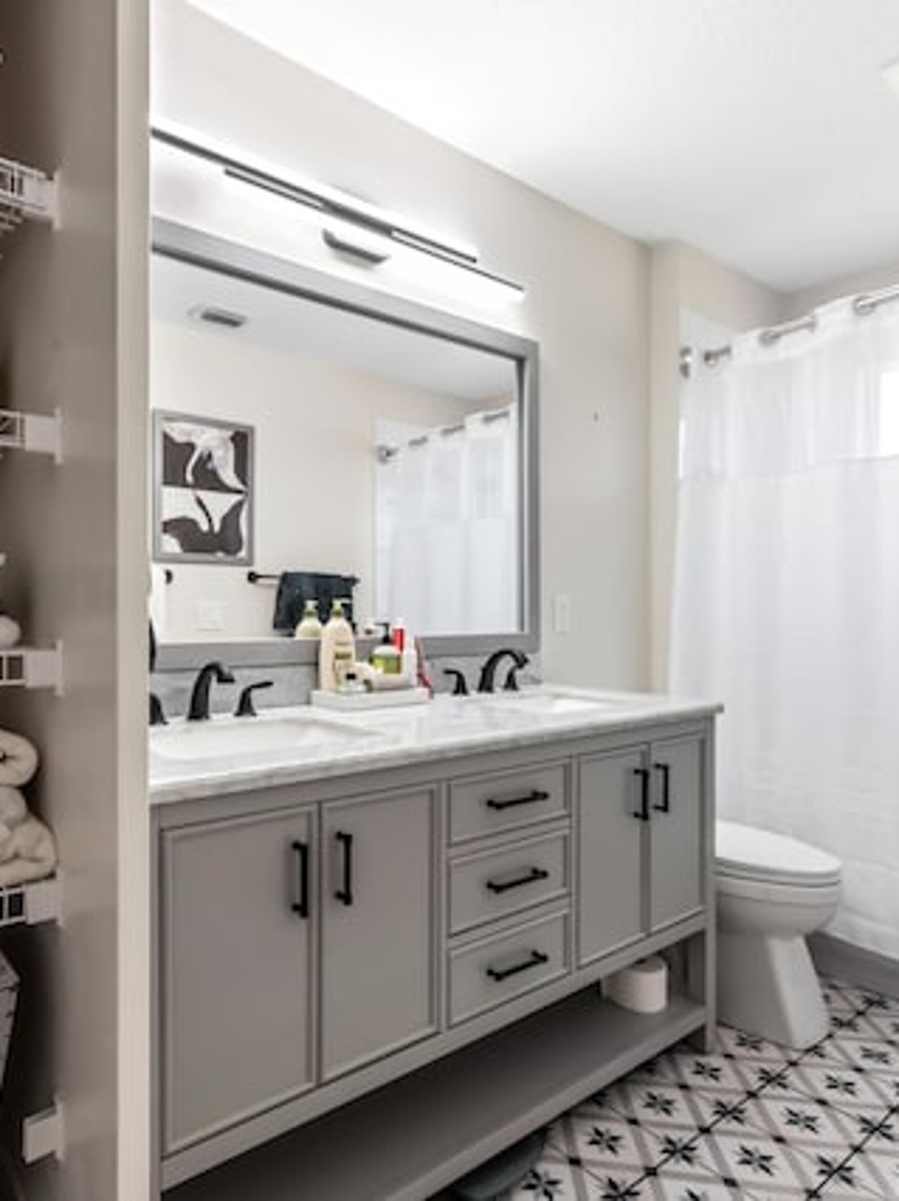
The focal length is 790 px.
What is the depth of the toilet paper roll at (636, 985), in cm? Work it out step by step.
Endpoints: (602, 986), (669, 986)
True size ≈ 16.1 cm
Size in the image = 669 - 602 = 67 px
Depth = focal length · true size / size in the image = 790 · 16.1 / 67 = 189.8 cm
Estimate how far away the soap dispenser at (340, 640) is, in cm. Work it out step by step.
Endpoints: (335, 601), (339, 692)
True size ≈ 21.4 cm
Size in the image = √((339 - 335)² + (692 - 601)²) = 91 px
Depth = focal length · true size / size in the image = 790 · 21.4 / 91 = 185.8 cm
